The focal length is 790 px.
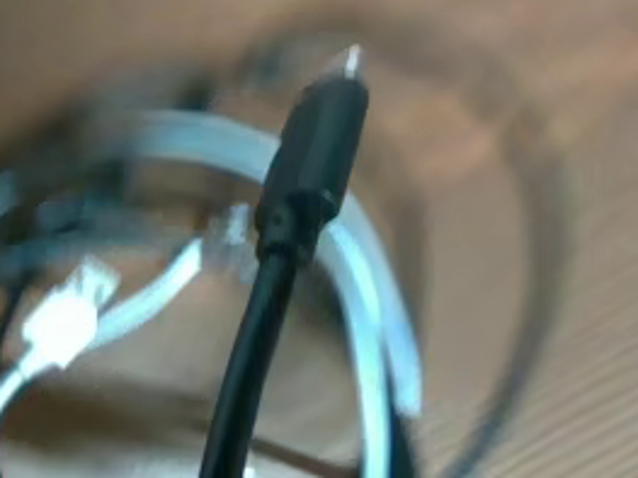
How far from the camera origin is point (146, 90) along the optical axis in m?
0.258

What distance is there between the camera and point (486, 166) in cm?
29.5

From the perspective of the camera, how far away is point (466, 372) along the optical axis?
282 millimetres

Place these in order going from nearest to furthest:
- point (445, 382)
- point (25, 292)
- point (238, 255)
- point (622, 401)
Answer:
point (25, 292) < point (238, 255) < point (445, 382) < point (622, 401)

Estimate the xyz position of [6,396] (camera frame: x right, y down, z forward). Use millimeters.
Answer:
(-94, 47, 225)

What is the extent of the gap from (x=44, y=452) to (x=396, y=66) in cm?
17.7

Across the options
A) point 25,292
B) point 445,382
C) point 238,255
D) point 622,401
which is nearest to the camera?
point 25,292

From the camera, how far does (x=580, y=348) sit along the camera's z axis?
0.978 feet

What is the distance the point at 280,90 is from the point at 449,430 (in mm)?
130

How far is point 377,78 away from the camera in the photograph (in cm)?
28.5

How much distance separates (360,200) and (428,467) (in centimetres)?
9.4

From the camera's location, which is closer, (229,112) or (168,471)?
(168,471)

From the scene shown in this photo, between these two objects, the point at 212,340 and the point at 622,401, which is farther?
the point at 622,401

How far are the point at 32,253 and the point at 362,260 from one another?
107 mm

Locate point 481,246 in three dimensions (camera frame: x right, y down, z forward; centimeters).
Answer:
(5.6, 0.3, 29.0)

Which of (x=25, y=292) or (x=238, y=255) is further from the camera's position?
(x=238, y=255)

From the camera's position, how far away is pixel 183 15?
0.870ft

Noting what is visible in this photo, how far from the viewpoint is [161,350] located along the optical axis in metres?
0.249

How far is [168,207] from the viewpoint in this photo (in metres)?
0.255

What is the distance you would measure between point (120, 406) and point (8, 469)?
0.129 feet

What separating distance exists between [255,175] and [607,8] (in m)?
0.153

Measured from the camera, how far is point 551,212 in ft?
0.987

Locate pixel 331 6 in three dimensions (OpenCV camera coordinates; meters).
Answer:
(0.003, -0.080, 0.283)
